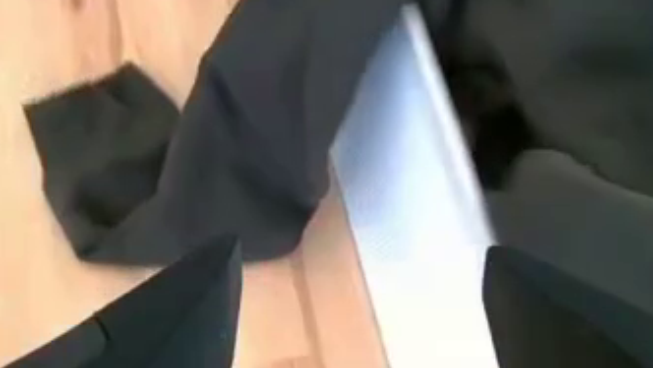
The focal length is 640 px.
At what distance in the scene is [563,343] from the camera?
82mm

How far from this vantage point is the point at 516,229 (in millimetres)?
277

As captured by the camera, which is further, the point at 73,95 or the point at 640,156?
the point at 73,95

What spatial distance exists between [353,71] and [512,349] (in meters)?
0.244

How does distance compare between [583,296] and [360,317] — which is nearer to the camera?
[583,296]

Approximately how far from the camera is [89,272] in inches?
17.51

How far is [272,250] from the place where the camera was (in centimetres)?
47.0

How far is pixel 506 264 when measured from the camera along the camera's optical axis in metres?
0.101

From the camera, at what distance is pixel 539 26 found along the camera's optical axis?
0.292 meters

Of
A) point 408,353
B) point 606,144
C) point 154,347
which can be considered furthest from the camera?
point 408,353

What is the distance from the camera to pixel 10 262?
43.5 centimetres

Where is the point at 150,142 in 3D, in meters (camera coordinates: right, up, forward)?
(-0.134, 0.032, 0.474)

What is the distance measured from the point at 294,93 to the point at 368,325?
20.6 centimetres

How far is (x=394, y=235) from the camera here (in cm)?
39.6

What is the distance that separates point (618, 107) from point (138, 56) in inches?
14.41

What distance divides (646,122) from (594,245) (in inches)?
3.02

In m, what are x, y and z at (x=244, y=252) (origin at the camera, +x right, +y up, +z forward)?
(-0.060, -0.050, 0.464)
